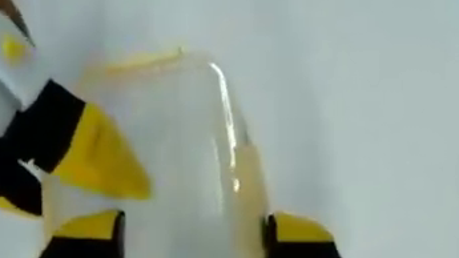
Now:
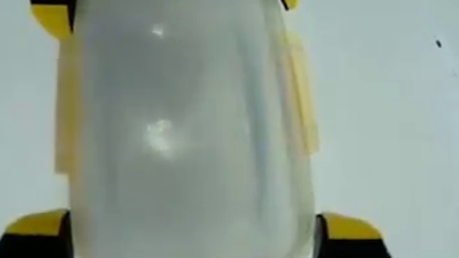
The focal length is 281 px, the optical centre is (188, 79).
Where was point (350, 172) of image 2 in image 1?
[347, 214]
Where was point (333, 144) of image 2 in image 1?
[324, 185]
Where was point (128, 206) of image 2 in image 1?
hidden
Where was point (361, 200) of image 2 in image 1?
[362, 244]
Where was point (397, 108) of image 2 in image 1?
[415, 130]
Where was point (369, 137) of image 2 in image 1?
[374, 172]
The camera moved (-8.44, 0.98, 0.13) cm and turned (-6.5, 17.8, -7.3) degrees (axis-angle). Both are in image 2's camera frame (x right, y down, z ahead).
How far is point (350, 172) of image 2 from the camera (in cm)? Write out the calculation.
In image 1: (347, 214)
Lens distortion: too large to triangulate
Depth by eye ≈ 18.8 cm
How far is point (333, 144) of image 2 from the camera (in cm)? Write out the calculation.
In image 1: (324, 185)
Lens distortion: too large to triangulate
Depth by eye ≈ 19.4 cm
